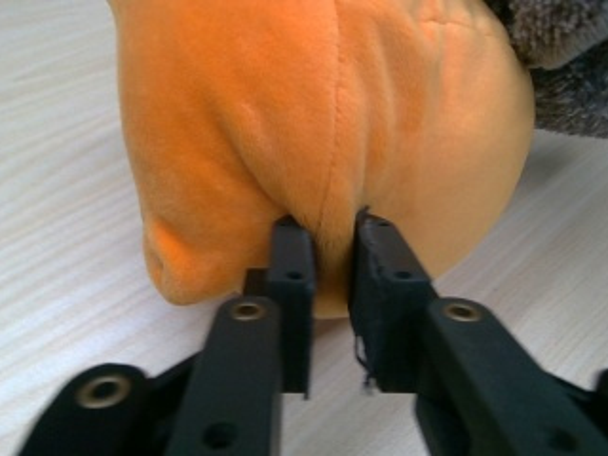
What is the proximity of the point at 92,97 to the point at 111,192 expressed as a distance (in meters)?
0.072

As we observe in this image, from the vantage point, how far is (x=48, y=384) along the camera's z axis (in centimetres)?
13.4

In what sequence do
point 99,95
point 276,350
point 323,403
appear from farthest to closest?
point 99,95 > point 323,403 > point 276,350

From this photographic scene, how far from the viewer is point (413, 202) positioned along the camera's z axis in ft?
0.341

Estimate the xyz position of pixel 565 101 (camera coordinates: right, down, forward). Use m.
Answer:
(0.091, -0.044, 0.145)

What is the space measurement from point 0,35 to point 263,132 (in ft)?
0.863

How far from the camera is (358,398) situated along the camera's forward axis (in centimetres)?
13.9

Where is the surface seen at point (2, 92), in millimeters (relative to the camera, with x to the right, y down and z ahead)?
(-163, -74, 218)

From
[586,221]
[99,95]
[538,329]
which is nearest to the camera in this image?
[538,329]

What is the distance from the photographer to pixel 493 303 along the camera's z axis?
0.165 metres

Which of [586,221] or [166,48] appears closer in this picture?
[166,48]

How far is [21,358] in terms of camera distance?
0.138 m

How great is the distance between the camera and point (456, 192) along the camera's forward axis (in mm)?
110

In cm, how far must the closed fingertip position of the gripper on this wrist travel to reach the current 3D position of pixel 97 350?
9.1

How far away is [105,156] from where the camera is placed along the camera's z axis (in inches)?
7.69

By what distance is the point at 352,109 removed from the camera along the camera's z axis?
8.3 cm

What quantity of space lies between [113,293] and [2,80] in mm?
159

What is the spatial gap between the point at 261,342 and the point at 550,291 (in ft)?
0.497

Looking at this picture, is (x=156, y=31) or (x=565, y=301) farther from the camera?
(x=565, y=301)

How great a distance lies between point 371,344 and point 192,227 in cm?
4.8

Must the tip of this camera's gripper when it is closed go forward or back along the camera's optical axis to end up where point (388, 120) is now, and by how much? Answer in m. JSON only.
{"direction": "back", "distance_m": 0.022}

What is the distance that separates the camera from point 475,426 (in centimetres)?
5.3

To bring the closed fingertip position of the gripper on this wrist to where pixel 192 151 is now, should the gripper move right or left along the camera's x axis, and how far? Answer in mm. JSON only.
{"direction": "left", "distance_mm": 31}

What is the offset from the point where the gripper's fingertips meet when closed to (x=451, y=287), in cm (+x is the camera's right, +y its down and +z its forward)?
(5.2, 1.7, 5.3)

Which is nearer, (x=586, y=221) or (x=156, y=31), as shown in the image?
(x=156, y=31)

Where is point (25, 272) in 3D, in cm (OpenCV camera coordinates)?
(-10.8, 1.7, 15.7)
